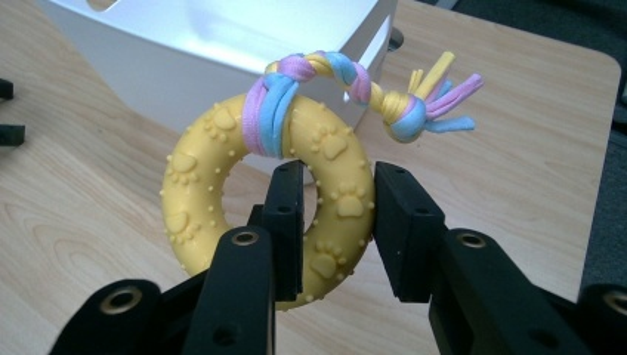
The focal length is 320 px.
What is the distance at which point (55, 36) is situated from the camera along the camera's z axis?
42.8 cm

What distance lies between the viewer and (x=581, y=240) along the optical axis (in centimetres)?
26.2

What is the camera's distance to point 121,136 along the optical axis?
13.43 inches

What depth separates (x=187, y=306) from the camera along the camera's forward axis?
0.07 metres

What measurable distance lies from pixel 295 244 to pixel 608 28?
1726mm

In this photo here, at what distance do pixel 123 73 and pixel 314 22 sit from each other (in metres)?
0.20

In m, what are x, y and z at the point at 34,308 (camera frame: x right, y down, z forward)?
(-0.228, 0.107, 0.261)

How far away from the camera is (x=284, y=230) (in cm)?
7.6

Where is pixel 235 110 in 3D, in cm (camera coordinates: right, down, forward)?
(-2.3, -2.0, 9.6)

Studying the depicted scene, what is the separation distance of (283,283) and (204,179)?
40 millimetres

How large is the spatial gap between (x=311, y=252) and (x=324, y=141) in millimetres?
32

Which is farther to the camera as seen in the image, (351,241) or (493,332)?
(351,241)

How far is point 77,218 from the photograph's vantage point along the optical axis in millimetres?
298

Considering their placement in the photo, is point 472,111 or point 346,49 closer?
point 346,49

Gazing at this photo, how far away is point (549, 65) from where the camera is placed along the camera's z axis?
1.154ft

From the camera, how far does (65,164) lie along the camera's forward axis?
329 mm

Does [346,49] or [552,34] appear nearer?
[346,49]

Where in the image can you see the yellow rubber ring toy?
[265, 200]
